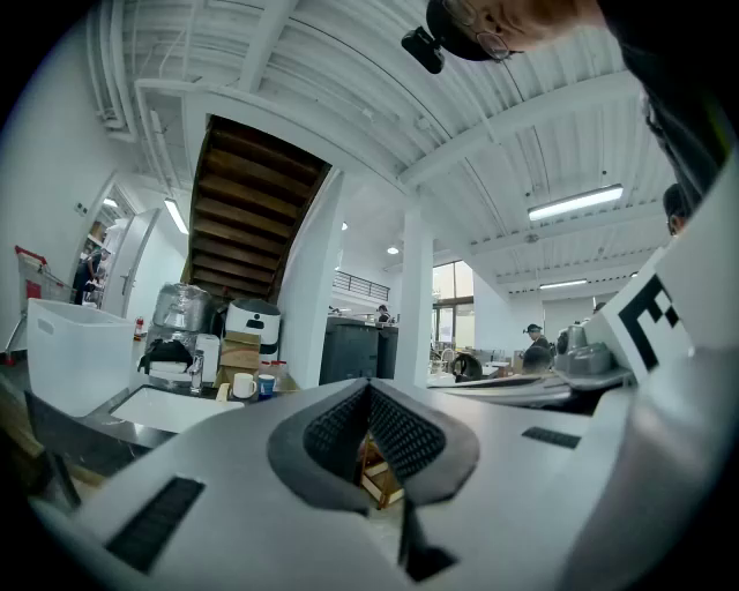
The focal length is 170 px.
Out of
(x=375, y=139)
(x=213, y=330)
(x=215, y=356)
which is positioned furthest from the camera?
(x=213, y=330)

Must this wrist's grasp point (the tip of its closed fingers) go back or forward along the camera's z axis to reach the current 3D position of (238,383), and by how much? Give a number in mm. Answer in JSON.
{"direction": "forward", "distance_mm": 480}

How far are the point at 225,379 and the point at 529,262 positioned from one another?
17.103 feet

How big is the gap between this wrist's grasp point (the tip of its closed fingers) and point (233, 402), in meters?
0.78

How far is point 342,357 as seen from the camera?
4.492 ft

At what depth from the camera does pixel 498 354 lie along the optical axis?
4752mm

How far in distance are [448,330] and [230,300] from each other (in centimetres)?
688.5

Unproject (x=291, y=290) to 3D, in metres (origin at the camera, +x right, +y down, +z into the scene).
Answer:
(-0.899, -0.053, 1.954)

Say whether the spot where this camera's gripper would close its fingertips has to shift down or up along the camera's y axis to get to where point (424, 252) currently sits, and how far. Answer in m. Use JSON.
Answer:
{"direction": "up", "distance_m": 0.483}

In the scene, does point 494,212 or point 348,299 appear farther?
point 348,299

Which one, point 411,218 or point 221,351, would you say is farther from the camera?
point 411,218

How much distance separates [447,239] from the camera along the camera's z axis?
2.29 metres

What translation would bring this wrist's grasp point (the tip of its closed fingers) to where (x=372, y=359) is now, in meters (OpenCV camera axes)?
(0.033, 0.552, 1.458)

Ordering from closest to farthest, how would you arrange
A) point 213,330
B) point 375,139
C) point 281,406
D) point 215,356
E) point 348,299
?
point 281,406 < point 215,356 < point 375,139 < point 213,330 < point 348,299

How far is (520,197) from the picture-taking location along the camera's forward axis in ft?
5.24

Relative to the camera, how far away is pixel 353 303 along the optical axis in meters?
6.71

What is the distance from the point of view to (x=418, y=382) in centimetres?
140.3

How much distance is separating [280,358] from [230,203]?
184.1 centimetres

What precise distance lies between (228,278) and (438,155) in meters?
3.04

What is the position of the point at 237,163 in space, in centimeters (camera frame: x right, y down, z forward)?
(-127.6, -128.9, 121.9)

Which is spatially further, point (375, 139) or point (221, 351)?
point (375, 139)

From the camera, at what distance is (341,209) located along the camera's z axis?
1.39 metres

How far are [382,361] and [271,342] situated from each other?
113.9 centimetres

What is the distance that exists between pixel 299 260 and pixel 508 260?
3.96 m

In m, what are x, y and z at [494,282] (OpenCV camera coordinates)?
(3.247, -0.324, 3.891)

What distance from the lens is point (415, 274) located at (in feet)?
5.41

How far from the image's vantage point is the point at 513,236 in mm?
2243
